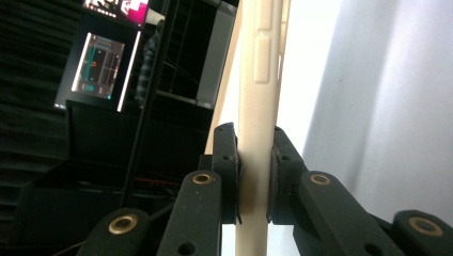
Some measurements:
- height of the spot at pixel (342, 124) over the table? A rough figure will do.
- Its height is 0.00 m.
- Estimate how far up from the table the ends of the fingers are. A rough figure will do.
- The tips are 0.10 m up.
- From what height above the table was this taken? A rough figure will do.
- It's 0.15 m up.
